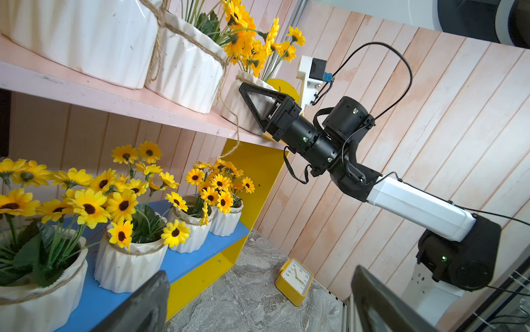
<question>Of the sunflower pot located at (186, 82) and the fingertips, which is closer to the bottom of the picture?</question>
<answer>The fingertips are closer to the bottom edge than the sunflower pot located at (186, 82).</answer>
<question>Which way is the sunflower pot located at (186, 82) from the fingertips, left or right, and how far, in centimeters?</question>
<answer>9 centimeters to the left.</answer>
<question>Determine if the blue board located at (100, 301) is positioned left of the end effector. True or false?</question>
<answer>true</answer>
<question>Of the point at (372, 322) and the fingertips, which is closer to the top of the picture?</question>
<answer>The fingertips are closer to the top edge than the point at (372, 322).</answer>
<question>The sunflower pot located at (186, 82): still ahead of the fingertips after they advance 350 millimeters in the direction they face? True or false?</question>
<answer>false</answer>
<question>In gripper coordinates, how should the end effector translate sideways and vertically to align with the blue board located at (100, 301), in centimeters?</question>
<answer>Shift 21 centimeters to the left and 17 centimeters down.</answer>
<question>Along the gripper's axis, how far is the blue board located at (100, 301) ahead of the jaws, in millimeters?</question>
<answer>Around 85 millimeters to go.</answer>
